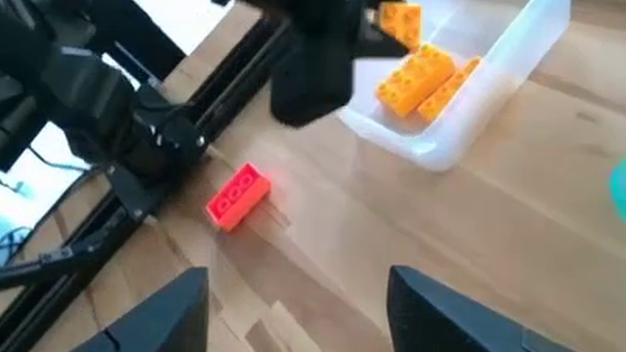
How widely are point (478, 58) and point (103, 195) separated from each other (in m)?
0.480

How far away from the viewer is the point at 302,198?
1.568ft

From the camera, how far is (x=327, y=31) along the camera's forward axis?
0.325m

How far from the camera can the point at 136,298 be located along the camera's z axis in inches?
20.48

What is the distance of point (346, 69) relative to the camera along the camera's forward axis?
0.314 meters

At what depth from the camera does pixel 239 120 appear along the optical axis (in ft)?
1.924

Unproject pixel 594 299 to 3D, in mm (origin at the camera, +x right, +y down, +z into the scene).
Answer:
(169, 76, 321)

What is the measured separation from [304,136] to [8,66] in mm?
286

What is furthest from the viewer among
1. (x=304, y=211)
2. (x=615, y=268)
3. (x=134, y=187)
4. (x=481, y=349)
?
(x=134, y=187)

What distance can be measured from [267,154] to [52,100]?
218 mm

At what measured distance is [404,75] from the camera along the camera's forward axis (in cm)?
46.3

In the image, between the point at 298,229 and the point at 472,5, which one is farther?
the point at 472,5

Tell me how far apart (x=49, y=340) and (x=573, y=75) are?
1.949ft

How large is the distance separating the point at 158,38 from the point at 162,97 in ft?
0.981

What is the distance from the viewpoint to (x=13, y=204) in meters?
2.625

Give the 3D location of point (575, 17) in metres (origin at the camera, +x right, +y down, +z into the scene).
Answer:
(0.208, -0.126, 0.433)

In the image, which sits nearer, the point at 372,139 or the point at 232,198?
the point at 372,139

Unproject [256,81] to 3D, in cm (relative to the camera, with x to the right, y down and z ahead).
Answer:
(-6.8, -11.0, 59.3)

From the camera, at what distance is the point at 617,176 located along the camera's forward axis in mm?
288

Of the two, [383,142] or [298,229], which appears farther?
[298,229]

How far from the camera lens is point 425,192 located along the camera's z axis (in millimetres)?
416

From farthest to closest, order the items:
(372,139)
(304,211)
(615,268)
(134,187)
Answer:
(134,187) > (304,211) > (372,139) > (615,268)

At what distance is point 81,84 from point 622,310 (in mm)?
462
